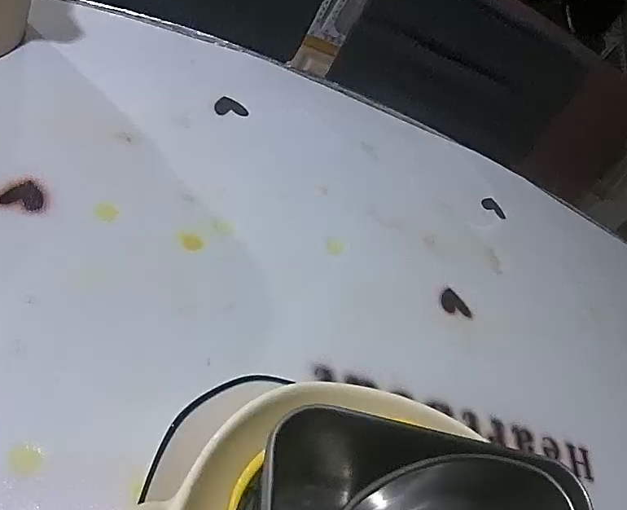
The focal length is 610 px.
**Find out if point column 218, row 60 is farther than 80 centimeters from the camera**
no

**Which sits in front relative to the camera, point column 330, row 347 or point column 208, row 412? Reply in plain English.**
Point column 208, row 412.

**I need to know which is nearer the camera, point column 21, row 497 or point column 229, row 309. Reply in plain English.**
It looks like point column 21, row 497 is nearer.

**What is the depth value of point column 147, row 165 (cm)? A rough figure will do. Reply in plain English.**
I'd estimate 36 centimeters.

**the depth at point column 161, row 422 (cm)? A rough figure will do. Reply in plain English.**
It's 25 centimeters away.

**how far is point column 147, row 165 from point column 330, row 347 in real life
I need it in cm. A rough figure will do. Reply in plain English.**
Straight line: 16 centimeters.

